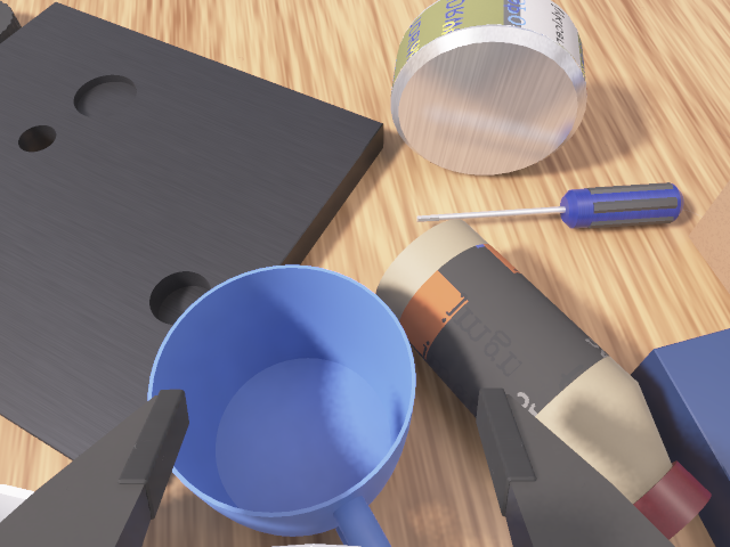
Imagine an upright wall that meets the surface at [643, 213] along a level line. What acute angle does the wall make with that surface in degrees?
21°
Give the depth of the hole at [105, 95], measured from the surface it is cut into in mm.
5 mm
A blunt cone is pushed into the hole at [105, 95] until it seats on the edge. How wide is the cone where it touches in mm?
32 mm
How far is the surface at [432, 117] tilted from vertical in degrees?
0°
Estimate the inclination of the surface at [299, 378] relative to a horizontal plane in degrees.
0°
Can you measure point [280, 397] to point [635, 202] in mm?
177 mm
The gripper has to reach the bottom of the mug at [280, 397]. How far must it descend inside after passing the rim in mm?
60 mm
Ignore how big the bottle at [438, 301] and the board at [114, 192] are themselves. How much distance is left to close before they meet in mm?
46 mm
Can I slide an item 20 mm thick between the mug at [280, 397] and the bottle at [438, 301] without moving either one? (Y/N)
N
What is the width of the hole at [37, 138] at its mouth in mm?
18 mm
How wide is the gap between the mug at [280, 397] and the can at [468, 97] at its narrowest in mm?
102 mm
